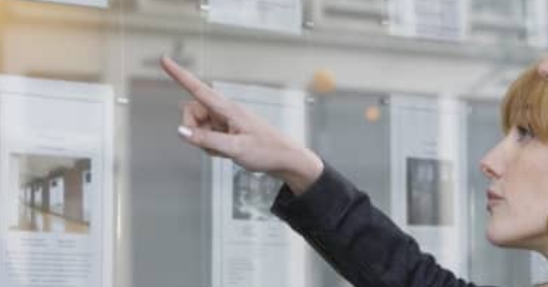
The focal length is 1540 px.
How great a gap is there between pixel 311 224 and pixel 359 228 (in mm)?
93

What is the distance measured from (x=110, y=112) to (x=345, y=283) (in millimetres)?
799

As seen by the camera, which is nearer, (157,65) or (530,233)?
(530,233)

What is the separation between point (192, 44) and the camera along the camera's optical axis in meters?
3.69

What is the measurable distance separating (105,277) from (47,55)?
505mm

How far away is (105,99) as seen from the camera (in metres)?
3.50

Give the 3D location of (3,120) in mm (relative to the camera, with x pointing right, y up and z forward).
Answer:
(-574, 48, 3325)

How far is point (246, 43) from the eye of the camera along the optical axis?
3.77 metres

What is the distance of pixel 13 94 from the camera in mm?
3346

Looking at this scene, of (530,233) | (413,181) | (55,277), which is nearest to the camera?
(530,233)

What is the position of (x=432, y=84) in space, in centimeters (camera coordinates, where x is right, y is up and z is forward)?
(43, 16, 416)

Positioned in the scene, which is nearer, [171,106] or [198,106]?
[198,106]

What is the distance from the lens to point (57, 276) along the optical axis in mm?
3351

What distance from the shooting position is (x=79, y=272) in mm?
3395

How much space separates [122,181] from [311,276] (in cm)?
60

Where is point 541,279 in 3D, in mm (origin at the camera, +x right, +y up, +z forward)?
(772, -391, 4413)

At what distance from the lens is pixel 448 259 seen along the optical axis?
4143 millimetres

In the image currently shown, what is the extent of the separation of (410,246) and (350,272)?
140 mm

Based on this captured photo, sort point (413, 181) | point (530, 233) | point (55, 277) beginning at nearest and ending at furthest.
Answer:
1. point (530, 233)
2. point (55, 277)
3. point (413, 181)

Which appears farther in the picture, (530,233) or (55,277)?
(55,277)

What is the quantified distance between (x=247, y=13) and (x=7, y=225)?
849 mm

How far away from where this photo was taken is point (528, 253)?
4.40m

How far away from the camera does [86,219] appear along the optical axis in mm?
3422
